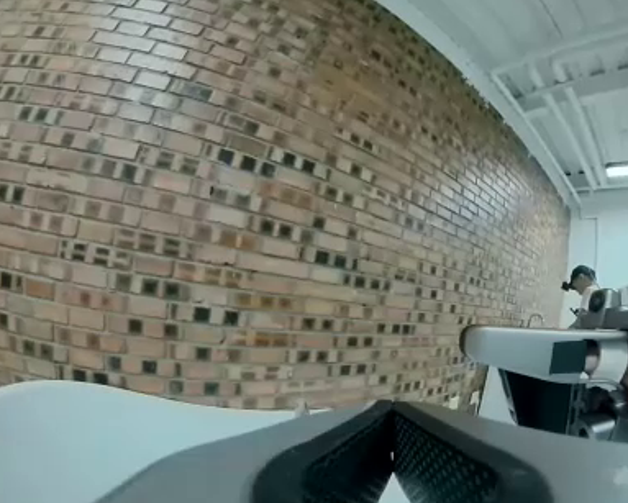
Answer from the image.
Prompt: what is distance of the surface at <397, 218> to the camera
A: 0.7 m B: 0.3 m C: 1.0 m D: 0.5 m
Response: C

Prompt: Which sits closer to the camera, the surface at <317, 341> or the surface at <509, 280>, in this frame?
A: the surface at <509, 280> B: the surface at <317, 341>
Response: B

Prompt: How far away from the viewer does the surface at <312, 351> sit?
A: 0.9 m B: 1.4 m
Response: A

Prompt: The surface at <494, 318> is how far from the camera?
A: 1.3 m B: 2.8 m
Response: A

